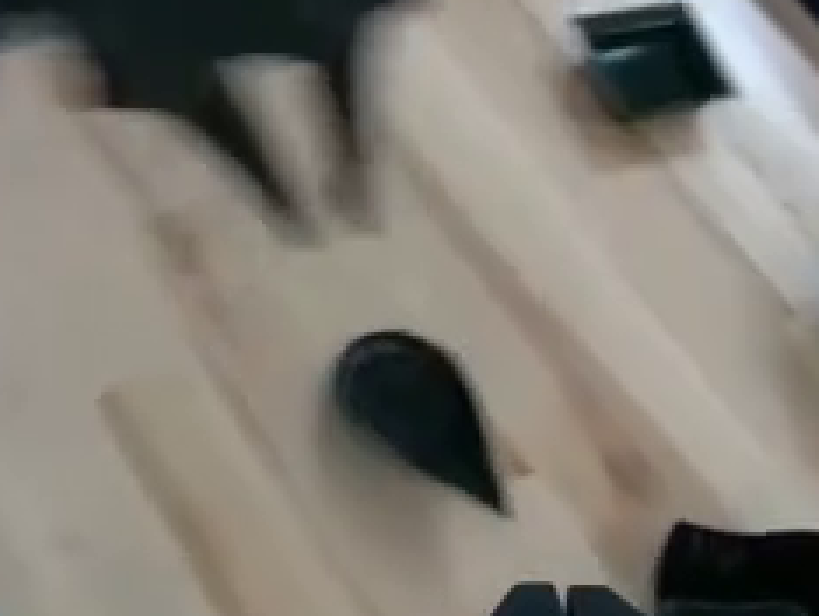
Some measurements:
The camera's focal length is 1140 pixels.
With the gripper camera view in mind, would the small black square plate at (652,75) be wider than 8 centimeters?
no
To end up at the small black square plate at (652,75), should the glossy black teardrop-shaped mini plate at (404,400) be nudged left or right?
right
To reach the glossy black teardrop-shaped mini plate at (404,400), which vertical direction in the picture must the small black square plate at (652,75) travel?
down
